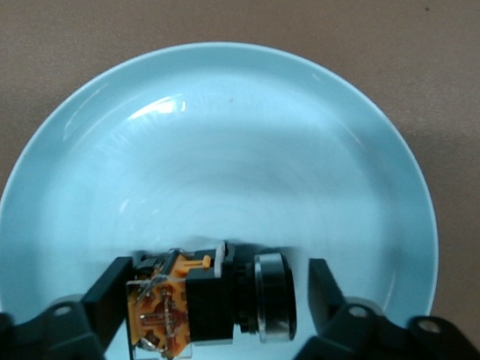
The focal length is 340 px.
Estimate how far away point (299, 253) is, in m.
0.157
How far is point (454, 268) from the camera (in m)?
0.169
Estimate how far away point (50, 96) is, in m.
0.149
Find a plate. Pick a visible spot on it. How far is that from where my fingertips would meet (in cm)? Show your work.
Where the fingertips would meet: at (220, 281), depth ≈ 16.4 cm
Plate: at (195, 146), depth ≈ 15.0 cm
Ahead = object depth - fingertip depth = 15.0 - 16.4 = -1.4 cm
Right of the fingertips ≈ -1.0 cm
Down from the fingertips ≈ -6.5 cm
Total distance = sqrt(ahead^2 + right^2 + down^2) = sqrt((-1.4)^2 + (-1.0)^2 + (-6.5)^2) = 6.7 cm
